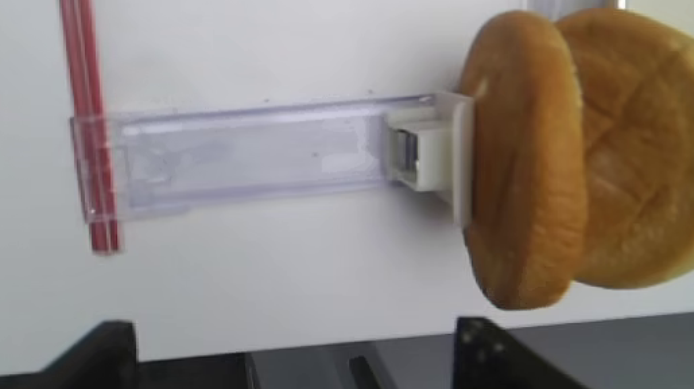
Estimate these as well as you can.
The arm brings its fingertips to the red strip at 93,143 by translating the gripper 7 cm to the left, 1 cm up and 13 cm forward.
